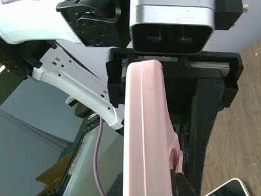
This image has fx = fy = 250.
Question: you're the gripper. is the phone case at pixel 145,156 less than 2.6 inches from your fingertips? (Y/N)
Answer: Y

